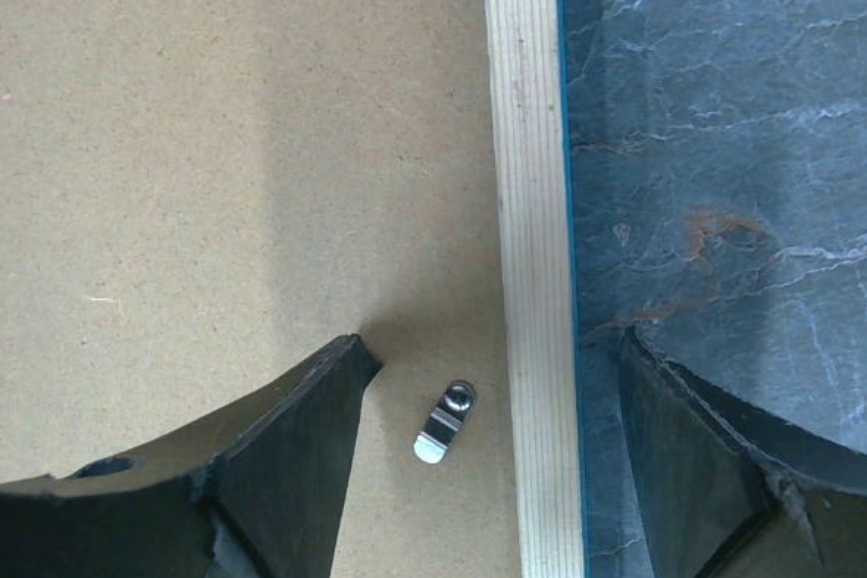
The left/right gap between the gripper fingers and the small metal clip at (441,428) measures 1.2 centimeters to the left.
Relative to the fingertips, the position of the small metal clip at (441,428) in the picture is lower.
